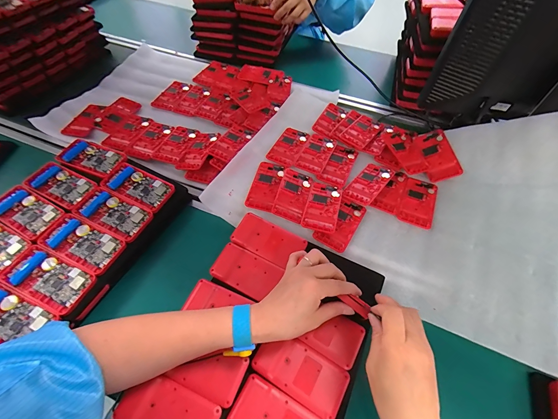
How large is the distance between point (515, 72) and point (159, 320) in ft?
2.14

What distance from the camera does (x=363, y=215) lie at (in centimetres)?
51.8

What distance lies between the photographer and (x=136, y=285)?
43.1 cm

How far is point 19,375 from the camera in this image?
23.7 centimetres

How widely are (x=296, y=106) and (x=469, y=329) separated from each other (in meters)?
0.56

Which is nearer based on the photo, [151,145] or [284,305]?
[284,305]

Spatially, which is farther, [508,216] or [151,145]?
[151,145]

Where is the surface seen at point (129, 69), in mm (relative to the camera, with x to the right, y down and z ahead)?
(-415, -387, 746)

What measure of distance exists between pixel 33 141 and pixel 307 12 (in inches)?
27.84

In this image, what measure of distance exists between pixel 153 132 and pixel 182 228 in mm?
262

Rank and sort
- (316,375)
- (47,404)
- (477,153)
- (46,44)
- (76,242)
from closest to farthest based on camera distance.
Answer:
(47,404) → (316,375) → (76,242) → (477,153) → (46,44)

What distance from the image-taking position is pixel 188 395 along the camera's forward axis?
341 mm

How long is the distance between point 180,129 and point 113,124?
0.14 meters

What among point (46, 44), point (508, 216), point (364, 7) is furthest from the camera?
point (364, 7)

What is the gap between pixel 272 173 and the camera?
0.55 meters

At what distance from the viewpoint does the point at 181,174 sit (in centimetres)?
55.3

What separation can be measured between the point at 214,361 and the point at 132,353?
11.0 cm

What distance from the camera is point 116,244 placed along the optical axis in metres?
0.42

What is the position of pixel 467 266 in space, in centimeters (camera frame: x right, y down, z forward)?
(31.2, 9.3, 45.1)

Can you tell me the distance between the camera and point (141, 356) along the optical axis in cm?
29.7

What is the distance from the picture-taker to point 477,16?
0.42 m

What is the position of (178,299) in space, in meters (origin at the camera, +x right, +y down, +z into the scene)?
(-0.160, 0.143, 0.434)
